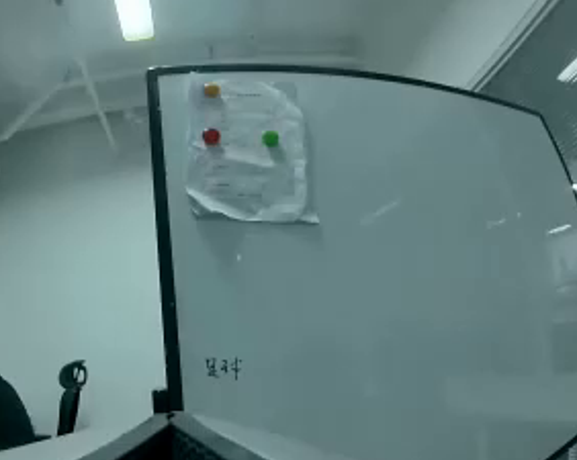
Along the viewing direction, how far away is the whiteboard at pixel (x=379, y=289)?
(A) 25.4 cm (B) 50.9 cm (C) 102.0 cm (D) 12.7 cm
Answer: B
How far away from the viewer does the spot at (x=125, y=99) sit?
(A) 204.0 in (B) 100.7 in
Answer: B
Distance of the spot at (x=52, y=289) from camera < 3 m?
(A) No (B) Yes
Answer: B
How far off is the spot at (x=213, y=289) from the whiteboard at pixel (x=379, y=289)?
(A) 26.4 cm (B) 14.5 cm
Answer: A
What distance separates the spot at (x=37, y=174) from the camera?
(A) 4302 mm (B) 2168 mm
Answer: B
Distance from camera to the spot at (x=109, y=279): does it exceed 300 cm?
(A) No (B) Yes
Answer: A
